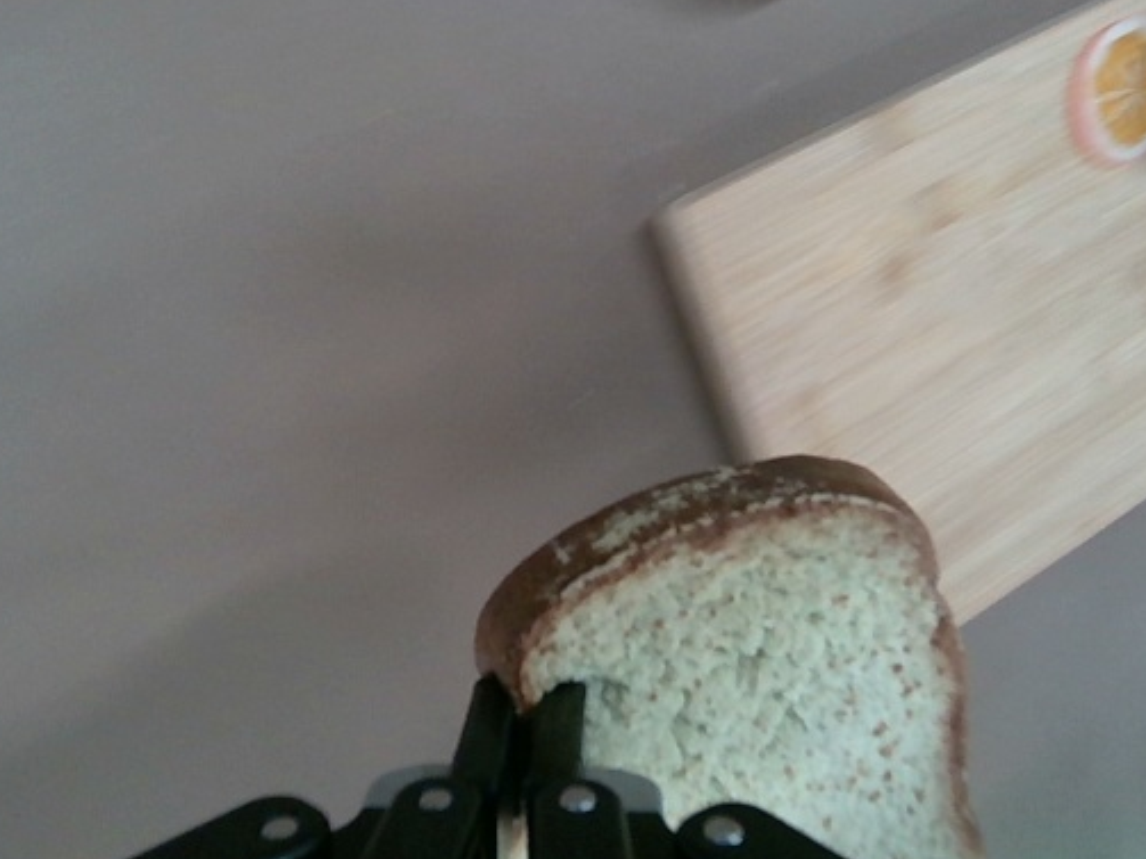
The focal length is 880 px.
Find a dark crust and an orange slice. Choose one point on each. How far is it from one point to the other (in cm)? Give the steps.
Dark crust: at (796, 484), depth ≈ 16.0 cm
Orange slice: at (1124, 78), depth ≈ 36.7 cm
Difference in the image plane ≈ 24.2 cm
Depth difference = 36.7 − 16.0 = 20.7 cm
Total distance = √(difference in the image plane² + depth difference²) = √(24.2² + 20.7²) = 31.8 cm
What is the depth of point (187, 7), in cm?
25.5
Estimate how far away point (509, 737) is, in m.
0.140
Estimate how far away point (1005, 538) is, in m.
0.412
